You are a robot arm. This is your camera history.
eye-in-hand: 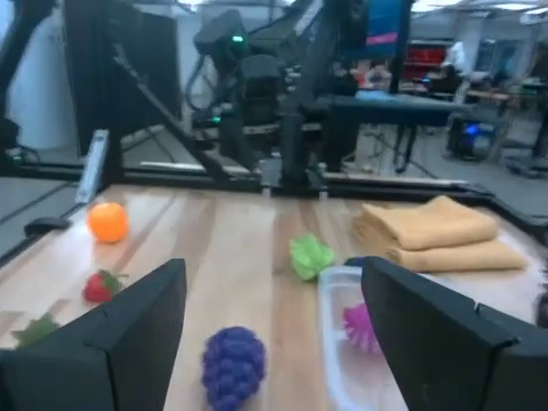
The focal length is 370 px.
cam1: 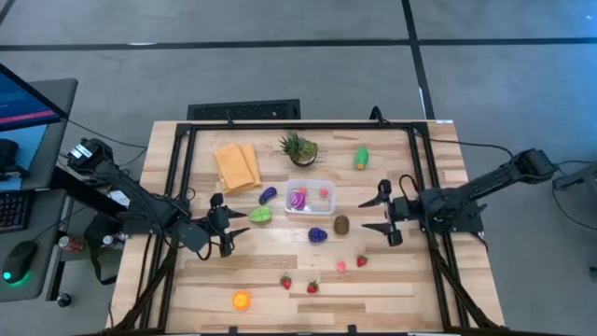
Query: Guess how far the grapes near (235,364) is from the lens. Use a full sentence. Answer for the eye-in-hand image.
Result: The range from the camera to the grapes near (235,364) is 25.9 centimeters.
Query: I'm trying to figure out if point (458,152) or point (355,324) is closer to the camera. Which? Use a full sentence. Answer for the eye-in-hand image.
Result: Weighing point (458,152) against point (355,324) for camera distance, the nearer is point (355,324).
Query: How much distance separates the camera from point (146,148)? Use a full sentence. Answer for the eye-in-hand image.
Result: Point (146,148) is at a depth of 78.2 centimeters.
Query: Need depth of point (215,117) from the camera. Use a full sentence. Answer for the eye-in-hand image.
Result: Point (215,117) sits 46.8 centimeters from the camera.
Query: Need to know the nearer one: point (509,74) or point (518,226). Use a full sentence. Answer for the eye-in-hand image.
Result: Between point (509,74) and point (518,226), the one that comes first in depth is point (518,226).
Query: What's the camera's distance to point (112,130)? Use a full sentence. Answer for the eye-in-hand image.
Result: The distance between the lens and point (112,130) is 68.6 centimeters.
